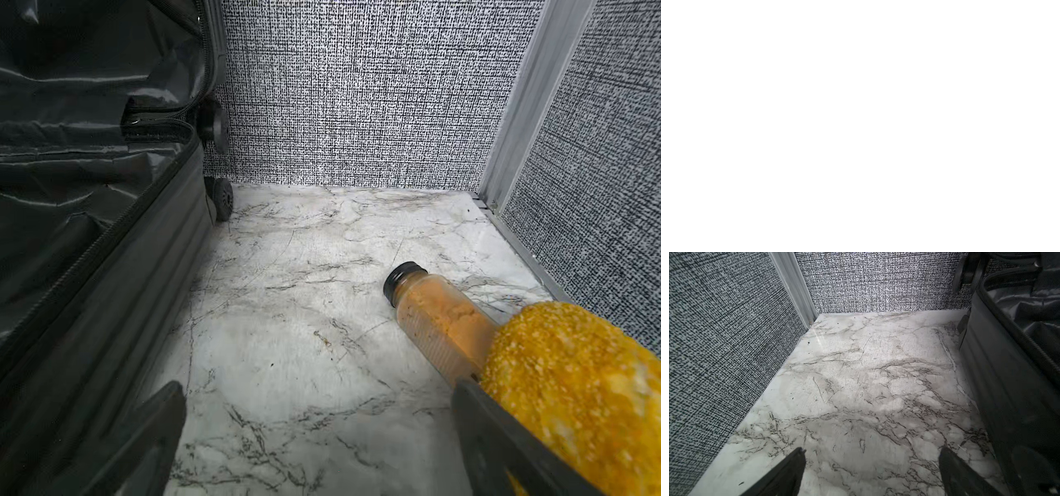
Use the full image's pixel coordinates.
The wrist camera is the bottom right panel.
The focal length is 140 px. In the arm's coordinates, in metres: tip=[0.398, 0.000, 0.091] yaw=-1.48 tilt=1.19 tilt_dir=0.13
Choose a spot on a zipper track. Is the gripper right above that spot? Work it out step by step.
Zipper track: pixel (1029, 344)
Going straight down, the gripper lands at: (875, 474)
Offset right in the picture ≈ 0.129 m
Offset up in the picture ≈ 0.064 m
Picture right, in the arm's axes = (cos(yaw), sin(yaw)) = (cos(-1.48), sin(-1.48)) = (0.091, -0.996)
Picture up, in the arm's axes = (-sin(yaw), cos(yaw)) = (0.996, 0.091)
Move = offset right * picture right + offset up * picture up = 0.129 * (0.091, -0.996) + 0.064 * (0.996, 0.091) = (0.075, -0.123) m
New position = tip + move = (0.398, 0.000) + (0.075, -0.123) = (0.473, -0.123) m
Distance to move = sqrt(0.075^2 + (-0.123)^2) = 0.144 m
Lined up (within 0.02 m)? 0.144 >= 0.02, so no
